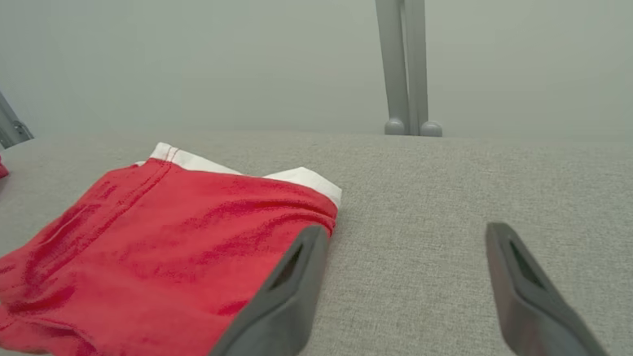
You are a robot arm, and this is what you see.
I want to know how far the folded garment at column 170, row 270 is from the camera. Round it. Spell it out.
twenty-five centimetres
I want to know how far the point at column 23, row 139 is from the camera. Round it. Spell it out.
one hundred seventeen centimetres
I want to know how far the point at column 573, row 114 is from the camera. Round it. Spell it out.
fifty-nine centimetres
